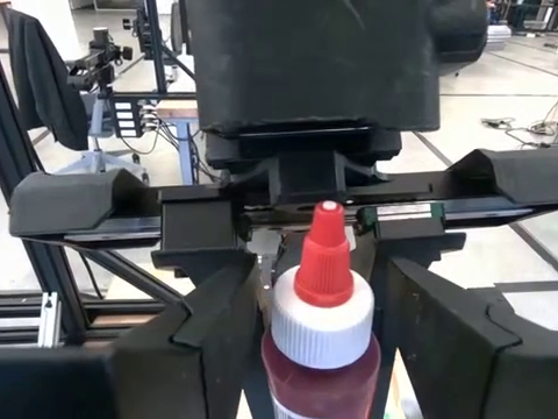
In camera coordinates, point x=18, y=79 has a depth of 225 centimetres.
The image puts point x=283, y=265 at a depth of 13 centimetres.
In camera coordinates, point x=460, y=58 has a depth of 8 centimetres.
